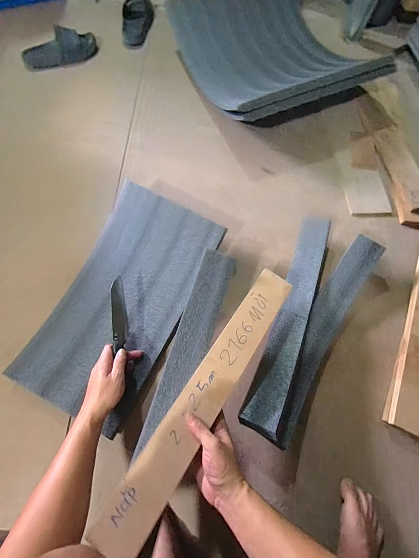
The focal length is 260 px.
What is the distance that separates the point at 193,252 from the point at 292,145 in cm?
51.9

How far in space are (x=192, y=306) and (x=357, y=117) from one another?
86.2 centimetres

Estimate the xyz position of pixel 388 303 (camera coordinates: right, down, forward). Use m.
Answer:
(0.461, 0.064, 0.665)

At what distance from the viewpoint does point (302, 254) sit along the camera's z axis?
653 mm

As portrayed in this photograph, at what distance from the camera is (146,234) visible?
63.6 centimetres

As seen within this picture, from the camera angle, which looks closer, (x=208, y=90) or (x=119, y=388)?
(x=119, y=388)

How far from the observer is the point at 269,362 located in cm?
55.4

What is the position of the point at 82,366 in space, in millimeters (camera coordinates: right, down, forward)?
(-278, 193, 565)

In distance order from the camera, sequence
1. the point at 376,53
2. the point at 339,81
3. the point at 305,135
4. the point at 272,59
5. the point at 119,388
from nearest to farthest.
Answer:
1. the point at 119,388
2. the point at 339,81
3. the point at 305,135
4. the point at 272,59
5. the point at 376,53

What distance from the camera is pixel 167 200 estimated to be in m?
0.636

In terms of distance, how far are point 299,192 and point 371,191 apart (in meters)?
0.215

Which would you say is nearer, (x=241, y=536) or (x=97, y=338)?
(x=241, y=536)

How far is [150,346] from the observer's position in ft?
1.913

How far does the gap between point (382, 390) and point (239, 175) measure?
681 millimetres

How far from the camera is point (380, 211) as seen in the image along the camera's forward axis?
0.745 m

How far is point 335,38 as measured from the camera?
3.457ft

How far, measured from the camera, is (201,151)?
0.823 metres

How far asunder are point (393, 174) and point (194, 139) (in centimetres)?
62.2

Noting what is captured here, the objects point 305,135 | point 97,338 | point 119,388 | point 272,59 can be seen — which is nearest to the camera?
point 119,388

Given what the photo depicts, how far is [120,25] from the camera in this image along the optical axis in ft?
3.377

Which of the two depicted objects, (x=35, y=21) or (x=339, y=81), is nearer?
(x=339, y=81)

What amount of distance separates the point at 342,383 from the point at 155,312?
46.1 centimetres

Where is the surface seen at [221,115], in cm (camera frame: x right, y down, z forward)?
(4.2, -55.2, 87.1)
